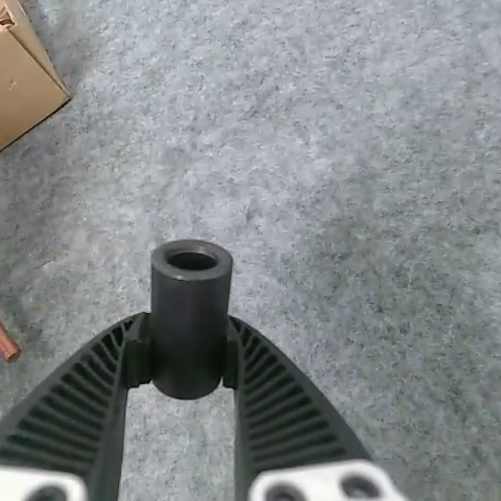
> Would you mind estimating how wide the sleeve @ (191, 297) is? Give it in metres. Leave out the unit.
0.020
> How long is the sleeve @ (191, 297), as best you can tell? Give it in metres. Leave out the unit.
0.042
